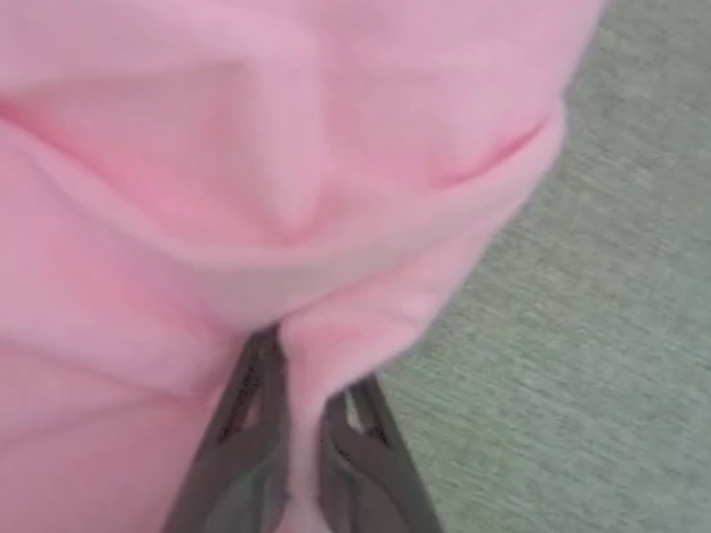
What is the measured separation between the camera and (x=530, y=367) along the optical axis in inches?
4.97

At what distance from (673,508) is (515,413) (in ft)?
0.123

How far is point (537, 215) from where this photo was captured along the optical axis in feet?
0.415

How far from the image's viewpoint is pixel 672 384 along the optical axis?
13.1cm

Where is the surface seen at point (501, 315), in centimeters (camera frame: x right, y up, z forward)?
(2.7, -0.9, 12.5)

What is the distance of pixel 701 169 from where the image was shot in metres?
0.133

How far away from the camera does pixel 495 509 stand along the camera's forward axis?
0.126 metres

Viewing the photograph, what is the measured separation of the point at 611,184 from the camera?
0.129m

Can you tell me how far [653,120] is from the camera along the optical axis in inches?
5.16

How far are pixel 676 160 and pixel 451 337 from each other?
2.16 inches

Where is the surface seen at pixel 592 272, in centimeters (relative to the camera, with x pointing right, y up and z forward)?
(4.4, -0.1, 12.8)

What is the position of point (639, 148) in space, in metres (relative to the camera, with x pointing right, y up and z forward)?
(0.053, 0.022, 0.130)

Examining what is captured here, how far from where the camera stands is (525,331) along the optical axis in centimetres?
12.6

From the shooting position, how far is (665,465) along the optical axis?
131 mm

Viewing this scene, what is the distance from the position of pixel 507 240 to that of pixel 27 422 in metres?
0.091
